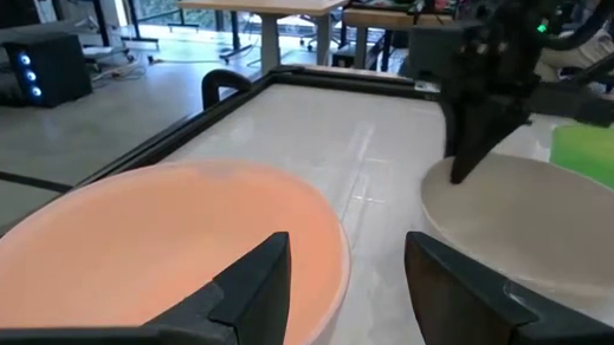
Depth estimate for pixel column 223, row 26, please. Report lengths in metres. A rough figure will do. about 4.84 m
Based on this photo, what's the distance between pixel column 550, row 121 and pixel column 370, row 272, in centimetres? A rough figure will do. about 53 cm
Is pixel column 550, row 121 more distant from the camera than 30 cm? yes
